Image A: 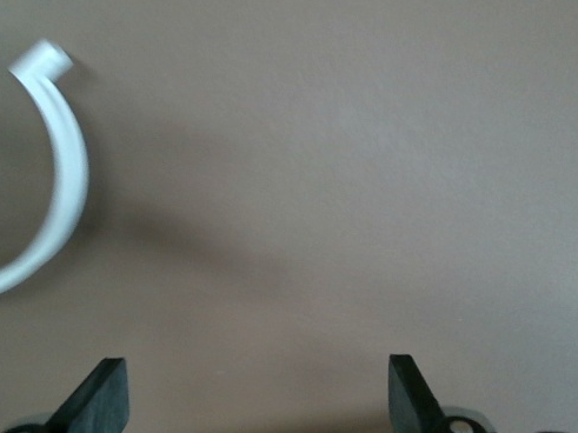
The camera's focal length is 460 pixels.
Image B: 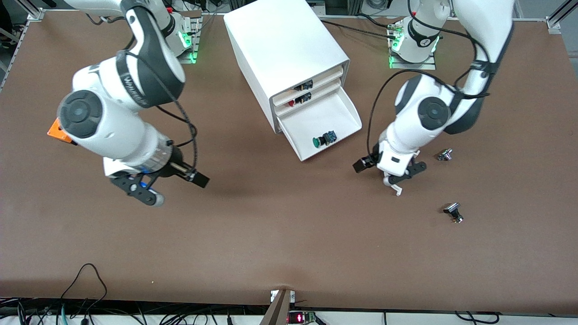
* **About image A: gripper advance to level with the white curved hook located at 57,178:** 116mm
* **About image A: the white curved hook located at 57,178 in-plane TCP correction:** 130mm to the left; 63mm up
